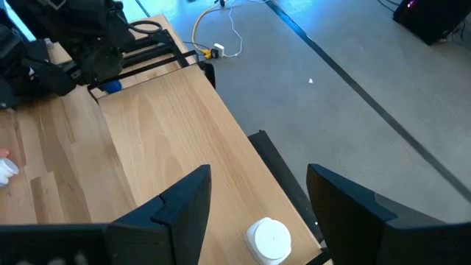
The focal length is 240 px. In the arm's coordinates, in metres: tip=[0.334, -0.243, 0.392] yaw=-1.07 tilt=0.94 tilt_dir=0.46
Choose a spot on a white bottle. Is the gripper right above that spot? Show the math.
White bottle: at (268, 239)
Spot straight below the gripper: (238, 247)
Error right in the image ≈ 0.028 m
Error up in the image ≈ -0.003 m
Image right, in the arm's axes = (cos(yaw), sin(yaw)) = (cos(-1.07), sin(-1.07)) = (0.480, -0.877)
Image up, in the arm's axes = (-sin(yaw), cos(yaw)) = (0.877, 0.480)
Move = error right × image right + error up × image up = 0.028 × (0.480, -0.877) + (-0.003) × (0.877, 0.480) = (0.011, -0.026) m
New position = tip + move = (0.334, -0.243) + (0.011, -0.026) = (0.345, -0.269) m
Distance to move = √(0.011² + (-0.026)²) = 0.028 m
Lined up (within 0.02 m)? 0.028 ≥ 0.02, so no
